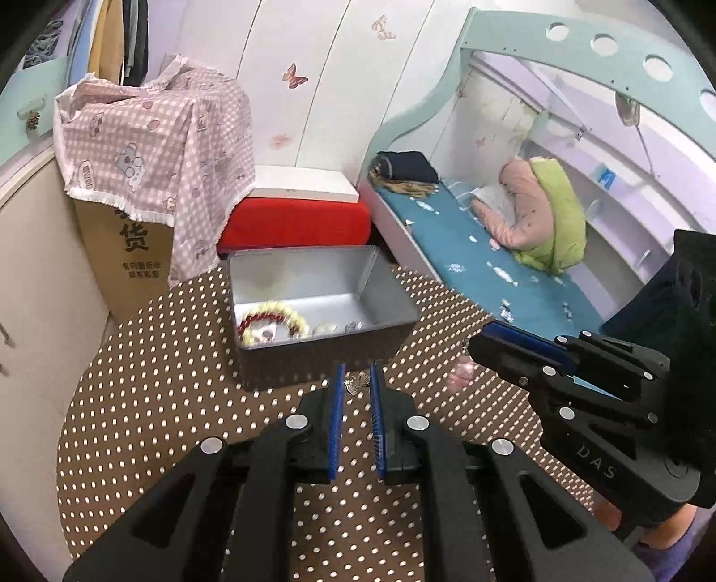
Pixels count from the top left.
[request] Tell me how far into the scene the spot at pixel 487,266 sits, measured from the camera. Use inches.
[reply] 43.8 in
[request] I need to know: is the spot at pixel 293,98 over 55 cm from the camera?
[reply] yep
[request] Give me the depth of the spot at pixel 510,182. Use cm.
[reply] 130.5 cm
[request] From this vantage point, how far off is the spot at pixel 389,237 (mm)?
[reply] 1276 mm
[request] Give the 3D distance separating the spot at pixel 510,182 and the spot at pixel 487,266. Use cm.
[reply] 62.8 cm
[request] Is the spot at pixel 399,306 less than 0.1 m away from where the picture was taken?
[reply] nope
